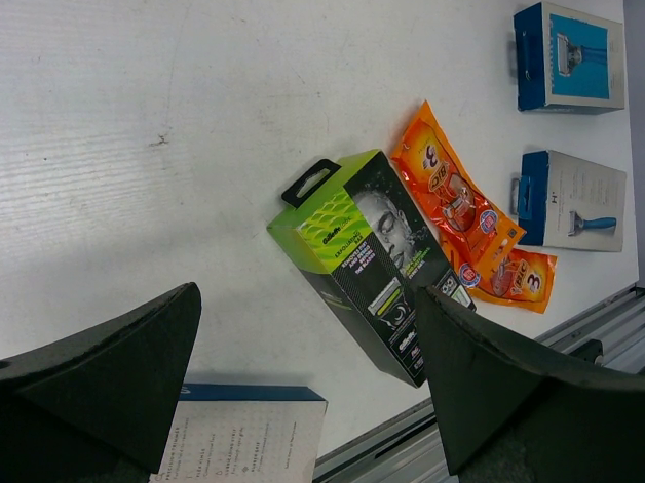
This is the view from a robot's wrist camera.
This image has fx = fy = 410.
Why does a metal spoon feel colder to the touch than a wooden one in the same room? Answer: Metal conducts heat away from the skin faster than wood does.
How far does the grey razor card seen at 242,442 lie from the point of view of this shot (millimetres)? Use a full sentence. Answer: The grey razor card seen at 242,442 appears at a camera distance of 283 mm.
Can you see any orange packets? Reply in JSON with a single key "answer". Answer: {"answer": "yes"}
Please estimate how far the grey razor card seen at 242,442 lies from the spot at 532,209. In millimetres, please. Use a full sentence. Answer: Taking depth into account, the grey razor card seen at 242,442 and the spot at 532,209 are 399 mm apart.
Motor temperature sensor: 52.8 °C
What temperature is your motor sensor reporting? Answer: 52.8 °C
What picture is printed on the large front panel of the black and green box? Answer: It shows a black-and-white picture of a person's face.
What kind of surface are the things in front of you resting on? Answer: A white tabletop
